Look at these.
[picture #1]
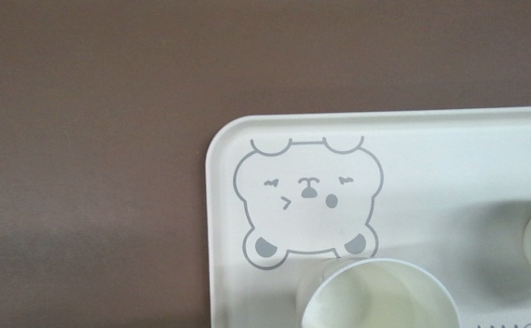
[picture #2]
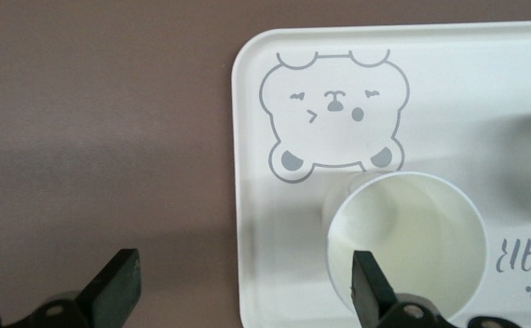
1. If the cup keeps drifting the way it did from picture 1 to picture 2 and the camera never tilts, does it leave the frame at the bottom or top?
top
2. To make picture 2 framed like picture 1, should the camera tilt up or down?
up
